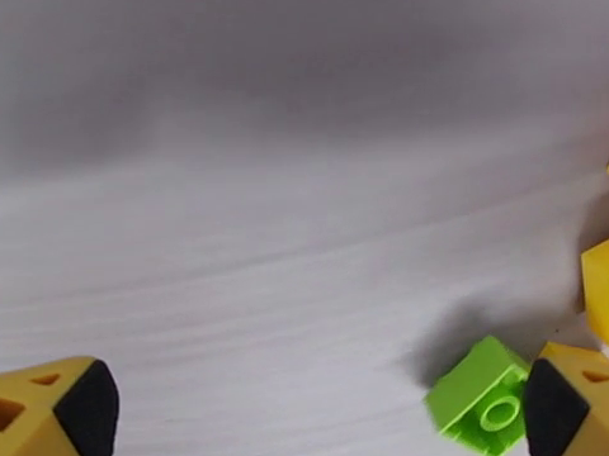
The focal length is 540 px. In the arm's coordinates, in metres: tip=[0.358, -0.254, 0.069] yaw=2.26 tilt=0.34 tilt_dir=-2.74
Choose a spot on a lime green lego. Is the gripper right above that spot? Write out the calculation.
Lime green lego: pixel (475, 404)
Going straight down, the gripper lands at: (284, 286)
Offset right in the image ~ 0.058 m
Offset up in the image ~ -0.038 m
Image right, in the arm's axes = (cos(yaw), sin(yaw)) = (cos(2.26), sin(2.26)) = (-0.636, 0.772)
Image up, in the arm's axes = (-sin(yaw), cos(yaw)) = (-0.772, -0.636)
Move = offset right * image right + offset up * image up = 0.058 * (-0.636, 0.772) + (-0.038) * (-0.772, -0.636) = (-0.008, 0.069) m
New position = tip + move = (0.358, -0.254) + (-0.008, 0.069) = (0.350, -0.185) m
Length of the move = sqrt((-0.008)**2 + 0.069**2) = 0.069 m
Lined up (within 0.02 m)? 0.069 >= 0.02, so no
